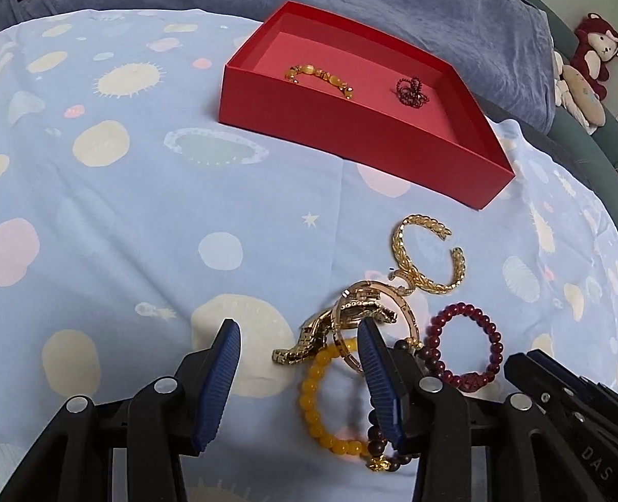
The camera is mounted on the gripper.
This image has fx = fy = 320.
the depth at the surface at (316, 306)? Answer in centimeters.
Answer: Roughly 16.6 centimeters.
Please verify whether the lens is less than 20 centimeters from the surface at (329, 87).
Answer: Nope.
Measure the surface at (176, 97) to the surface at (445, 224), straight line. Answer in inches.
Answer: Roughly 9.6 inches.
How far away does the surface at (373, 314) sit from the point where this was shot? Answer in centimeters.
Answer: Roughly 16.0 centimeters.
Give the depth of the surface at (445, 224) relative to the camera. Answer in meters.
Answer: Roughly 0.233 meters.
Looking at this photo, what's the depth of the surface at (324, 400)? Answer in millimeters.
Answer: Roughly 140 millimeters.
